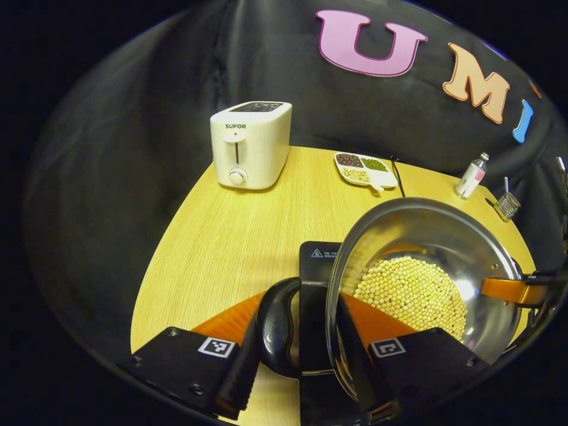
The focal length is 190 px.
est. distance the toaster at x=250, y=145 to the divided dish at x=365, y=168: 0.29 m
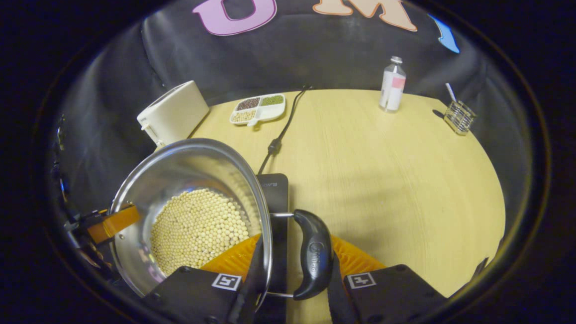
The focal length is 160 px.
est. distance the spot at pixel x=189, y=113 to the dark induction cooktop at x=274, y=186: 0.39 m
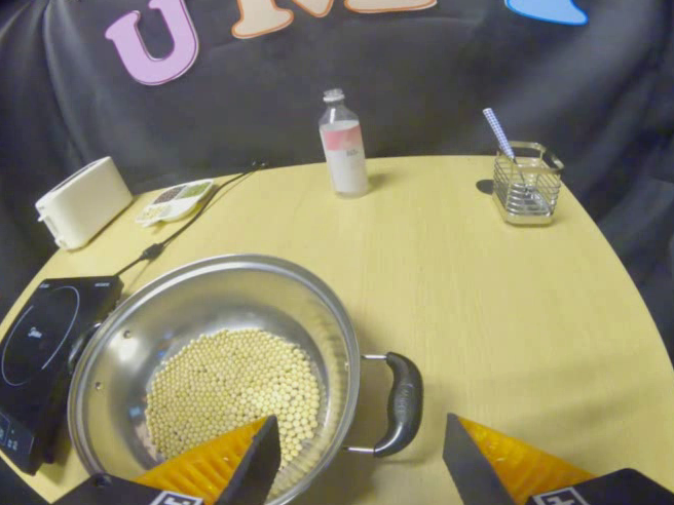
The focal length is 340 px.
est. distance the spot at pixel x=560, y=371 to the pot at x=217, y=323: 0.36 m
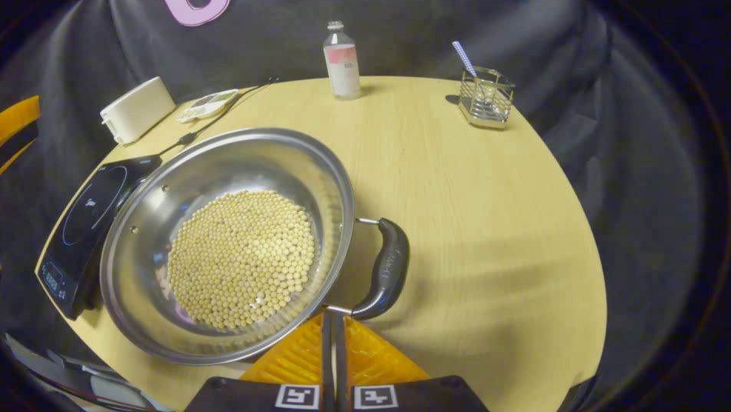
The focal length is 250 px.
est. distance the steel pot at x=147, y=264 to the wooden table at x=485, y=226: 0.41 m
